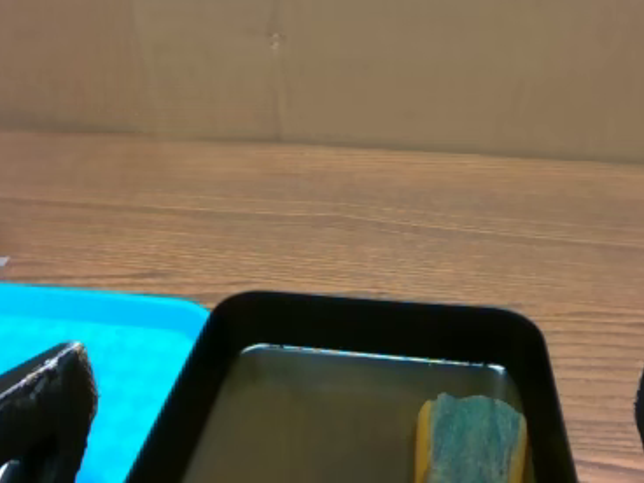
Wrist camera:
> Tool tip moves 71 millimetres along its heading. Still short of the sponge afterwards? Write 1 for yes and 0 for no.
1
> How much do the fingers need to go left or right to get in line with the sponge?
49 millimetres to the right.
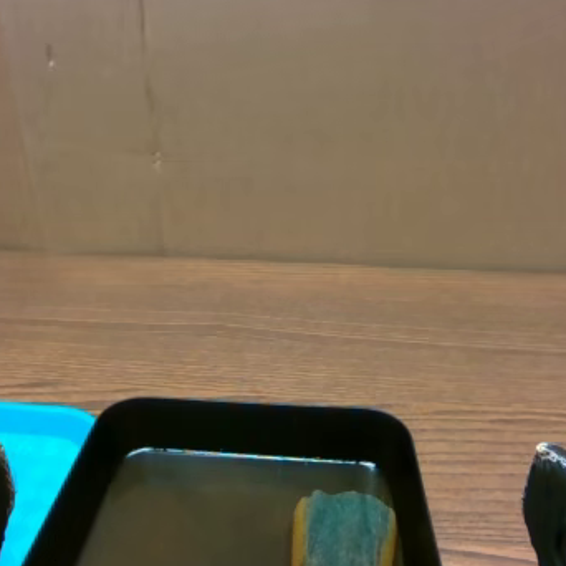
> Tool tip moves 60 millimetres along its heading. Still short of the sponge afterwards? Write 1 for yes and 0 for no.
1
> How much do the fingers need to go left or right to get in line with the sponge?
40 millimetres to the right.
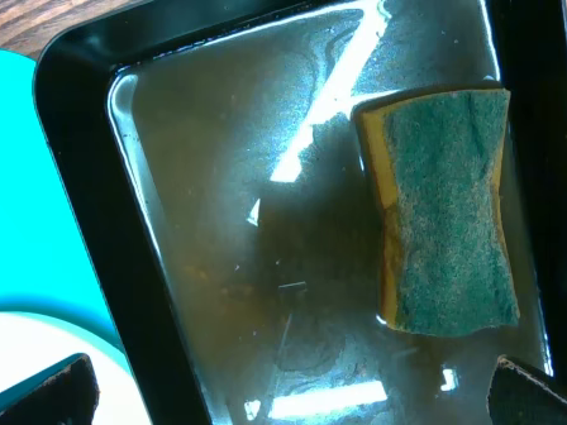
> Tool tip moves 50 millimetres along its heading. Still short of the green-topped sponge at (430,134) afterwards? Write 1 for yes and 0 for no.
1
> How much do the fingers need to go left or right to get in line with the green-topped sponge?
51 millimetres to the right.
